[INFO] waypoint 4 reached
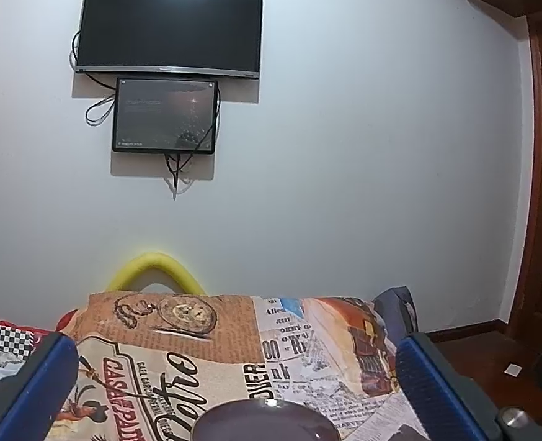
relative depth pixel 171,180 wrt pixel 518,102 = -45 cm.
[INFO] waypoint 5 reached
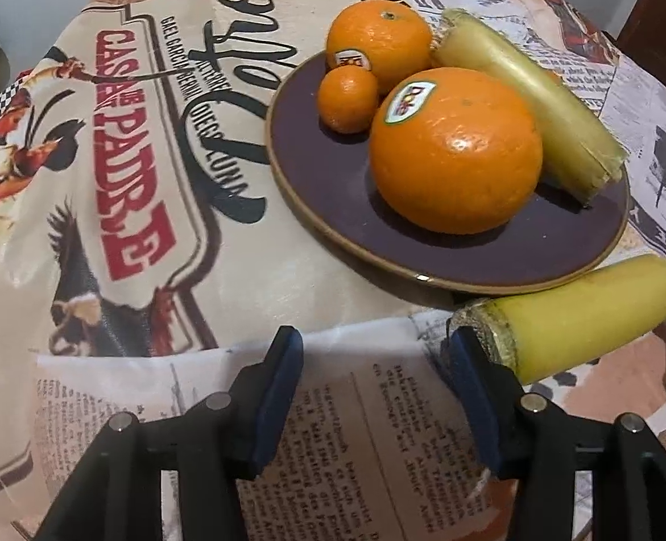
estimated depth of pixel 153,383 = 12 cm.
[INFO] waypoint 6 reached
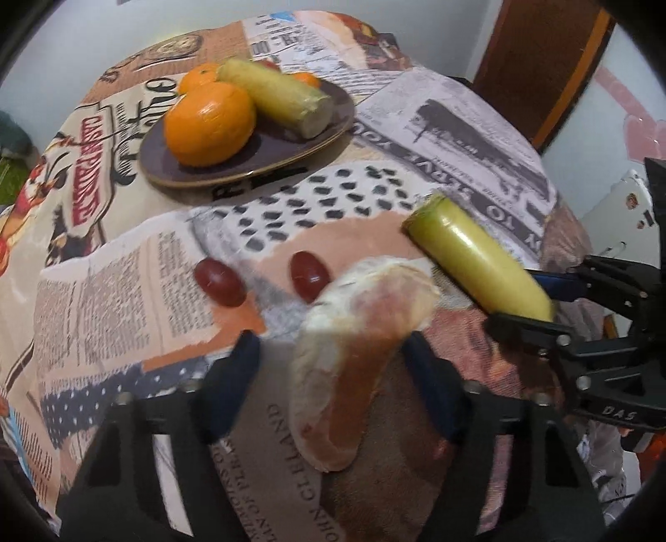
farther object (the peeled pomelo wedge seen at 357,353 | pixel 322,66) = Pixel 322,66.
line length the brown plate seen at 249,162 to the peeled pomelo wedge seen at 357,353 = 14 cm.
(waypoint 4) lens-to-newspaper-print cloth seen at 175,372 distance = 61 cm.
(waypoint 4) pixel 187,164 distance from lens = 148 cm.
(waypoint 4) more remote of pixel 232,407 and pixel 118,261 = Pixel 118,261.
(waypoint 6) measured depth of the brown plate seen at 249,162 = 16 cm.
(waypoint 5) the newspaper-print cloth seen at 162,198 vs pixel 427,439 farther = The newspaper-print cloth seen at 162,198.
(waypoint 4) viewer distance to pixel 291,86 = 154 cm.
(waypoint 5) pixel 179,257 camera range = 14 cm.
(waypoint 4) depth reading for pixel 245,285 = 162 cm.
